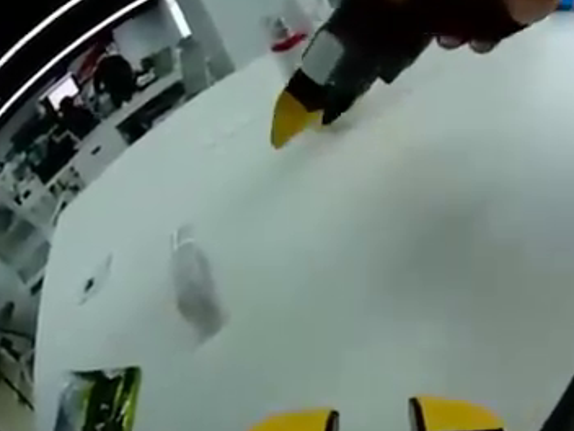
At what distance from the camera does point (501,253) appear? around 7.6 in
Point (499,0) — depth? around 5.2 in
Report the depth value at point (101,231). around 23.0 in
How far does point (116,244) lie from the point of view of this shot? around 19.6 in
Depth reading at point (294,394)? around 7.6 in
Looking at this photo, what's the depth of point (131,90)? around 146.8 in
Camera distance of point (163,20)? around 194.4 in
